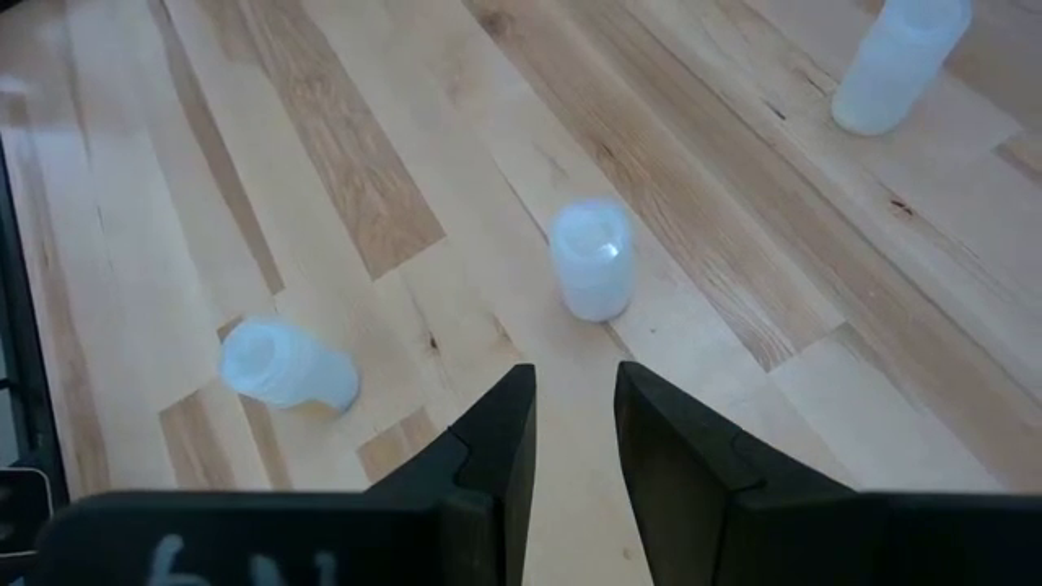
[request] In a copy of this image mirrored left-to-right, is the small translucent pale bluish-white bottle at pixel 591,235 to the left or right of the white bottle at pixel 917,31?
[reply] Right.
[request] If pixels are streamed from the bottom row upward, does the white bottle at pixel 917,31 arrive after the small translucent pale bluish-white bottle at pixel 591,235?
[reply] Yes.
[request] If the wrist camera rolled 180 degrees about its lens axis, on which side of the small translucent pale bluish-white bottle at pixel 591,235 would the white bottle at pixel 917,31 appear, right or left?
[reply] Left.
